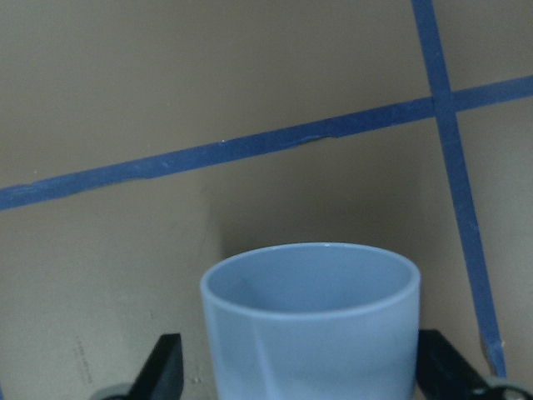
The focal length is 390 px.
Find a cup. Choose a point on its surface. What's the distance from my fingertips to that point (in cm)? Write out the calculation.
Where the fingertips would meet: pixel (296, 340), depth ≈ 16.0 cm
Cup: pixel (311, 321), depth ≈ 11.7 cm
Forward = object depth - fingertip depth = 11.7 - 16.0 = -4.3 cm
Right of the fingertips ≈ 0.1 cm
Down from the fingertips ≈ -2.1 cm
Total distance = √(forward² + right² + down²) = √((-4.3)² + 0.1² + (-2.1)²) = 4.8 cm
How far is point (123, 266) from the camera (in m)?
0.179
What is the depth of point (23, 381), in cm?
17.8
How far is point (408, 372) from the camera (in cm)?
13.4
